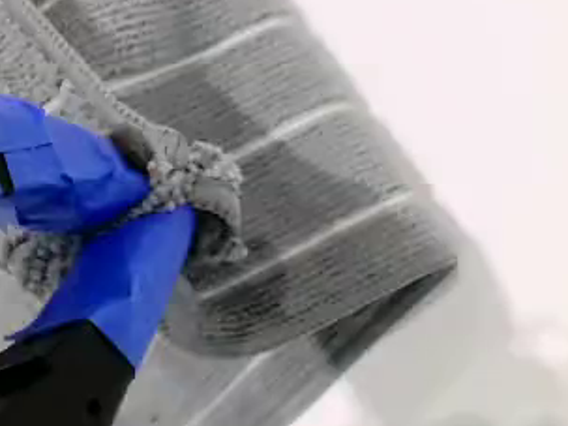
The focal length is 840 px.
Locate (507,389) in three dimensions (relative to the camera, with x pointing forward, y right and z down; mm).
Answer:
(208, 52, 41)

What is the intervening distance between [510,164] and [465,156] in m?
0.010

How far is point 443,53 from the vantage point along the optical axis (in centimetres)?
19.3

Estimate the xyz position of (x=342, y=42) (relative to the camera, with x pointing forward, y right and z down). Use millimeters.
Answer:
(204, 14, -41)

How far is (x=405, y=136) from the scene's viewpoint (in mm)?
203

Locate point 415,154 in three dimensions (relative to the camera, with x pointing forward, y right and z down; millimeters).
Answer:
(203, 31, -14)

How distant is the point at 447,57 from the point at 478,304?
59 millimetres

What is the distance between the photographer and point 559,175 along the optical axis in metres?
0.189

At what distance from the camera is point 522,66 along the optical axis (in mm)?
187

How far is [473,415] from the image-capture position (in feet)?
0.701

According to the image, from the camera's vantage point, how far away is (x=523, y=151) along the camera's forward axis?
0.628ft

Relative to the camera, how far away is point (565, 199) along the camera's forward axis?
190mm

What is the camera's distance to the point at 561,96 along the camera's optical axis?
185mm

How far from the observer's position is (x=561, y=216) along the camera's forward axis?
0.629 feet
